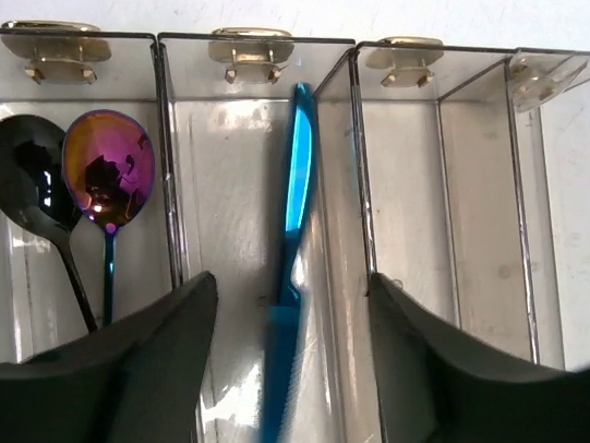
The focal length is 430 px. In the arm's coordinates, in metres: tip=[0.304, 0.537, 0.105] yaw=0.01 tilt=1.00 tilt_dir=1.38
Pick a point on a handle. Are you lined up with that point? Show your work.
Handle: pixel (63, 249)
Spot straight below the gripper: (251, 277)
Gap right in the image ≈ -0.090 m
Gap up in the image ≈ 0.013 m
Image right, in the arm's axes = (cos(yaw), sin(yaw)) = (cos(0.01), sin(0.01)) = (1.000, 0.010)
Image up, in the arm's axes = (-sin(yaw), cos(yaw)) = (-0.010, 1.000)
Move = gap right × image right + gap up × image up = -0.090 × (1.000, 0.010) + 0.013 × (-0.010, 1.000) = (-0.090, 0.012) m
New position = tip + move = (0.304, 0.537) + (-0.090, 0.012) = (0.214, 0.549) m
Length of the move = √((-0.090)² + 0.012²) = 0.091 m
Lined up (within 0.02 m)? 0.091 ≥ 0.02, so no
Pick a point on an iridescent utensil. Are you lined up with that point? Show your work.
Iridescent utensil: pixel (107, 151)
Spot straight below the gripper: (251, 277)
Gap right in the image ≈ -0.068 m
Gap up in the image ≈ 0.054 m
Image right, in the arm's axes = (cos(yaw), sin(yaw)) = (cos(0.01), sin(0.01)) = (1.000, 0.010)
Image up, in the arm's axes = (-sin(yaw), cos(yaw)) = (-0.010, 1.000)
Move = gap right × image right + gap up × image up = -0.068 × (1.000, 0.010) + 0.054 × (-0.010, 1.000) = (-0.069, 0.053) m
New position = tip + move = (0.304, 0.537) + (-0.069, 0.053) = (0.235, 0.590) m
Length of the move = √((-0.069)² + 0.053²) = 0.087 m
Lined up (within 0.02 m)? 0.087 ≥ 0.02, so no
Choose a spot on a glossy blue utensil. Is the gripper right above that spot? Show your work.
Glossy blue utensil: pixel (284, 314)
Spot straight below the gripper: (251, 277)
Gap right in the image ≈ 0.017 m
Gap up in the image ≈ -0.019 m
Image right, in the arm's axes = (cos(yaw), sin(yaw)) = (cos(0.01), sin(0.01)) = (1.000, 0.010)
Image up, in the arm's axes = (-sin(yaw), cos(yaw)) = (-0.010, 1.000)
Move = gap right × image right + gap up × image up = 0.017 × (1.000, 0.010) + (-0.019) × (-0.010, 1.000) = (0.017, -0.019) m
New position = tip + move = (0.304, 0.537) + (0.017, -0.019) = (0.321, 0.518) m
Length of the move = √(0.017² + (-0.019)²) = 0.025 m
Lined up (within 0.02 m)? 0.025 ≥ 0.02, so no
